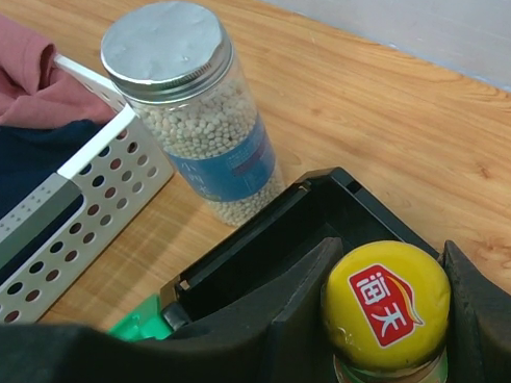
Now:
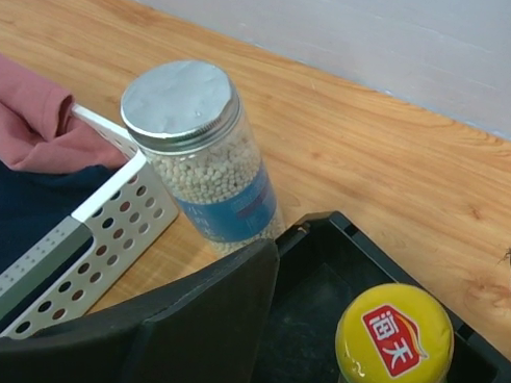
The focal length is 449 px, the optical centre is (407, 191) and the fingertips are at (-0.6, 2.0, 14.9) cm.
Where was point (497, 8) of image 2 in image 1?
out of view
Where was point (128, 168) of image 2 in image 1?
[116, 122]
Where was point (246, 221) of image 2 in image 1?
[243, 178]
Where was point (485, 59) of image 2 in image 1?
[497, 7]
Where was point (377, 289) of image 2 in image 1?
[369, 247]
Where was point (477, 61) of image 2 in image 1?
[487, 9]
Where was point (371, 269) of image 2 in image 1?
[376, 228]
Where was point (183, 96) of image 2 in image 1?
[168, 39]
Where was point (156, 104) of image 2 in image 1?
[140, 48]
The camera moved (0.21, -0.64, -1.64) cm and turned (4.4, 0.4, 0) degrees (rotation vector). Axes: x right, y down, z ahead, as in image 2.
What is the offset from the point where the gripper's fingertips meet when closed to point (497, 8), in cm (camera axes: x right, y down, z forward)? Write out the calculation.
Same point in image 1: out of view, so can't triangulate
Depth ≈ 32.8 cm
Right of the camera ≈ 6.7 cm
Down from the camera ≈ -13.5 cm
Offset = (right, down, depth) - fingertips = (6.7, -13.5, 32.8) - (-0.6, 2.0, 14.9) = (7.3, -15.5, 17.9) cm
Would closing now pinch that exact spot? no
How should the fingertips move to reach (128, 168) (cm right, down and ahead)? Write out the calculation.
Same point in image 1: (116, 122)
Lens distortion: small
Corrected for the turn = (116, 122) rotated by (-4.4, -0.4, 0) degrees = (114, 157)
Disparity in x = 114 - 128 = -14 px
Pixels from centre = 114 - 407 = -293 px
Depth = (focal length · move right - pixels from centre · move ahead) / disparity = (449 · 0.21 - (-293) · (-1.64)) / (-14) = (94.29 - 480.52) / (-14) = -386.23 / (-14) = 27.6 cm
Right of the camera ≈ -17.3 cm
Down from the camera ≈ -1.5 cm
Offset = (right, down, depth) - fingertips = (-17.3, -1.5, 27.6) - (-0.6, 2.0, 14.9) = (-16.7, -3.5, 12.7) cm
Would closing now pinch that exact spot? no
